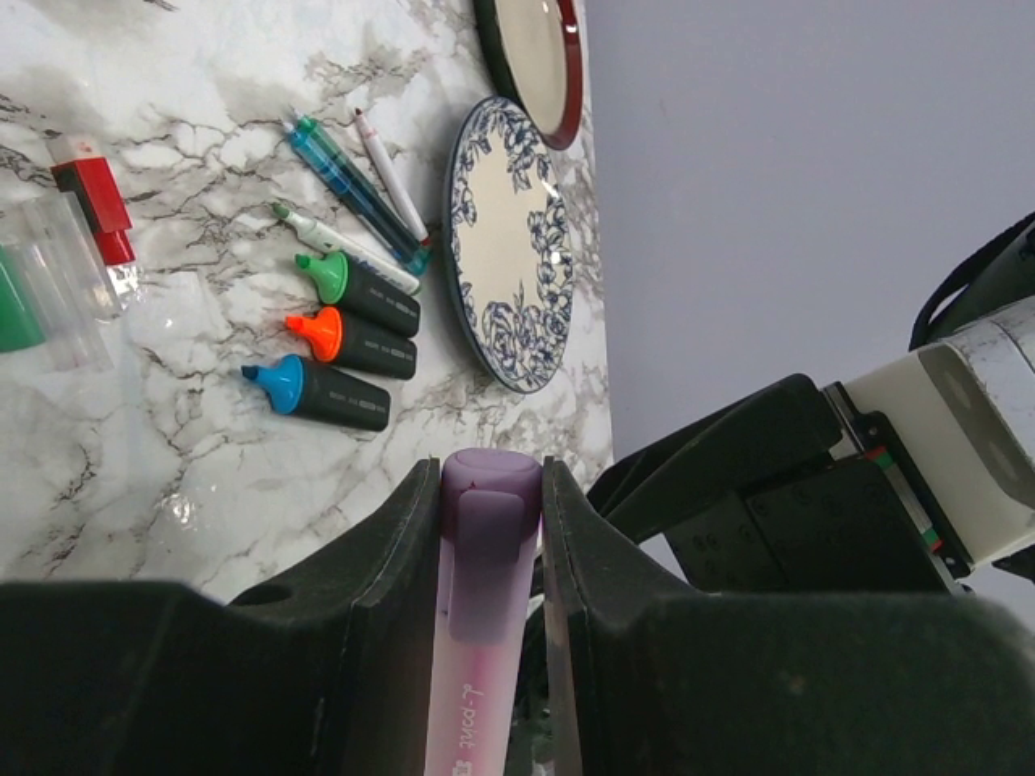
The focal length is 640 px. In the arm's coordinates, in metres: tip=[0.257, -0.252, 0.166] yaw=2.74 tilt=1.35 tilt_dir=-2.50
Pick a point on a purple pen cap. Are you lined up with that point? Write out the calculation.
Purple pen cap: pixel (490, 485)
Where the gripper would land, going straight down: (93, 477)
Offset right in the image: about -0.012 m (as if seen from straight overhead; perspective puts the point's pixel right of the landing spot)
Offset up in the image: about -0.002 m
Image right, in the arm's axes = (cos(yaw), sin(yaw)) = (cos(2.74), sin(2.74)) = (-0.920, 0.391)
Image up, in the arm's axes = (-sin(yaw), cos(yaw)) = (-0.391, -0.920)
Move = offset right * image right + offset up * image up = -0.012 * (-0.920, 0.391) + (-0.002) * (-0.391, -0.920) = (0.012, -0.003) m
Target = tip + move = (0.257, -0.252) + (0.012, -0.003) = (0.269, -0.255) m
Distance to move = sqrt(0.012^2 + (-0.003)^2) = 0.012 m
Lined up (within 0.02 m)? 0.012 < 0.02, so yes
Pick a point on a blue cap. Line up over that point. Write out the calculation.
Blue cap: pixel (282, 380)
Where the gripper would land, going straight down: (93, 477)
Offset right in the image: about 0.067 m
Offset up in the image: about 0.042 m
Image right, in the arm's axes = (cos(yaw), sin(yaw)) = (cos(2.74), sin(2.74)) = (-0.920, 0.391)
Image up, in the arm's axes = (-sin(yaw), cos(yaw)) = (-0.391, -0.920)
Move = offset right * image right + offset up * image up = 0.067 * (-0.920, 0.391) + 0.042 * (-0.391, -0.920) = (-0.078, -0.012) m
Target = tip + move = (0.257, -0.252) + (-0.078, -0.012) = (0.179, -0.264) m
Distance to move = sqrt((-0.078)^2 + (-0.012)^2) = 0.079 m
Lined up before moving (within 0.02 m)? 0.079 >= 0.02, so no
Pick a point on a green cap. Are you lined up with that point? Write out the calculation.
Green cap: pixel (329, 270)
Where the gripper would land, going straight down: (93, 477)
Offset right in the image: about 0.091 m
Offset up in the image: about 0.097 m
Image right, in the arm's axes = (cos(yaw), sin(yaw)) = (cos(2.74), sin(2.74)) = (-0.920, 0.391)
Image up, in the arm's axes = (-sin(yaw), cos(yaw)) = (-0.391, -0.920)
Move = offset right * image right + offset up * image up = 0.091 * (-0.920, 0.391) + 0.097 * (-0.391, -0.920) = (-0.122, -0.054) m
Target = tip + move = (0.257, -0.252) + (-0.122, -0.054) = (0.135, -0.306) m
Distance to move = sqrt((-0.122)^2 + (-0.054)^2) = 0.133 m
Lined up (within 0.02 m)? 0.133 >= 0.02, so no
